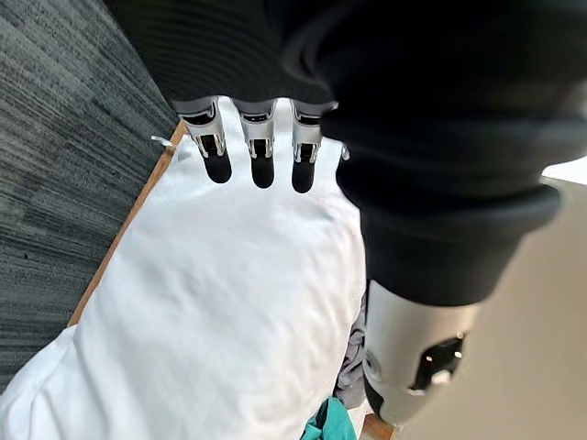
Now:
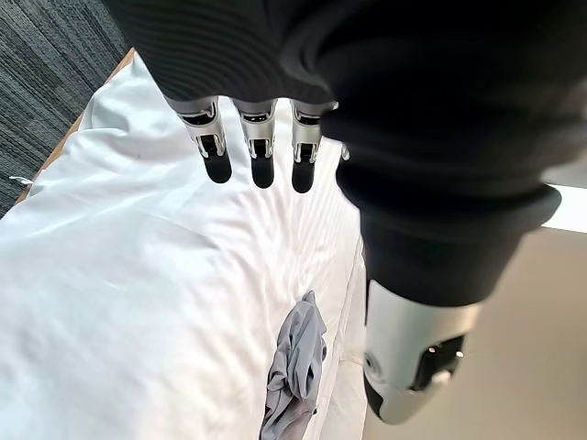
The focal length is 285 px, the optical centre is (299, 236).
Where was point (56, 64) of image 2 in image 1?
hidden
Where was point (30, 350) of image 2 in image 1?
[192, 288]
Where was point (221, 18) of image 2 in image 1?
on the gripper
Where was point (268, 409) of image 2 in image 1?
[346, 358]
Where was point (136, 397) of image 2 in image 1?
[268, 335]
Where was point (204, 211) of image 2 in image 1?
[322, 182]
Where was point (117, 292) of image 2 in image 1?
[254, 250]
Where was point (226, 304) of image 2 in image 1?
[335, 269]
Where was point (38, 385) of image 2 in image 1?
[198, 316]
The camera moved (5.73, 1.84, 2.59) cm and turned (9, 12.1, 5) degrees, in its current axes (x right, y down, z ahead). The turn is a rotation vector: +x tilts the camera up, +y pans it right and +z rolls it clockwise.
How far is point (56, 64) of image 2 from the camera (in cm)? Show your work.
Same point in image 1: hidden, so can't triangulate
Depth by eye ≈ 54.4 cm
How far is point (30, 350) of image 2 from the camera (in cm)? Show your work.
Same point in image 1: (192, 288)
Lens distortion: small
With the camera's turn undone = (192, 288) rotated by (-9, -12.1, -5) degrees = (117, 359)
Parallax in x = 117 - 30 = 87 px
Pixels from centre = 117 - 299 = -182 px
Depth = (focal length * move right - pixels from centre * move ahead) / parallax = (285 * 5.73 - (-182) * 2.59) / 87 = (1633.05 - (-471.38)) / 87 = 2104.43 / 87 = 24.2 cm
